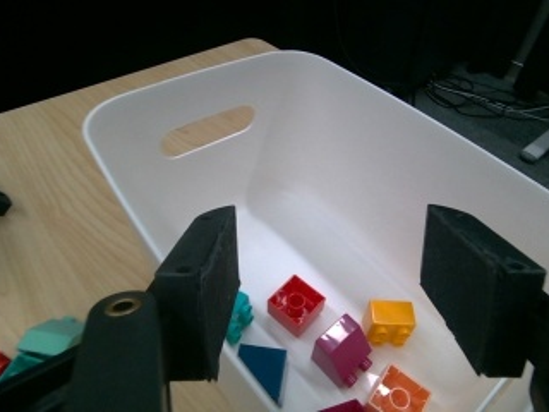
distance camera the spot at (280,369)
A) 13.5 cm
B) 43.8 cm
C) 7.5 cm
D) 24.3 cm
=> D
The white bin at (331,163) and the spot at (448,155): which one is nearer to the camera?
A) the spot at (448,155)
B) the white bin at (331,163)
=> A
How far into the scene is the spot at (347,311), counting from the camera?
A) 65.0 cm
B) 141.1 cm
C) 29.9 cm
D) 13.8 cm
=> C
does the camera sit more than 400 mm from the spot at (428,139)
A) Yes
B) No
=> B
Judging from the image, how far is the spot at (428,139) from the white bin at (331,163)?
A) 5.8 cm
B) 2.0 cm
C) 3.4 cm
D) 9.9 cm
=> D
